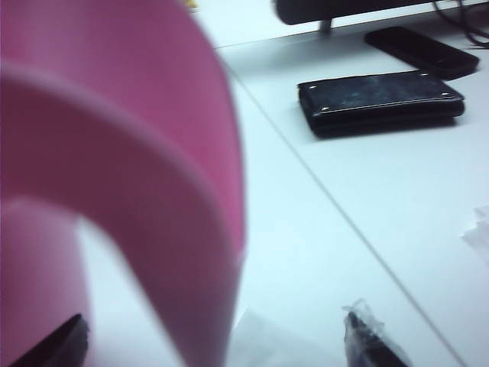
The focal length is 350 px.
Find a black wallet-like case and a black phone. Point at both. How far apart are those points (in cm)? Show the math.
Black wallet-like case: at (408, 99), depth ≈ 37.9 cm
Black phone: at (426, 53), depth ≈ 50.2 cm
Offset in the image plane ≈ 12.6 cm
Depth offset = 50.2 − 37.9 = 12.3 cm
Total distance = √(offset in the image plane² + depth offset²) = √(12.6² + 12.3²) = 17.6 cm
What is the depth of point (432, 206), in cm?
30.1
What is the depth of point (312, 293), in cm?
24.3
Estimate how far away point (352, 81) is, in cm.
41.1
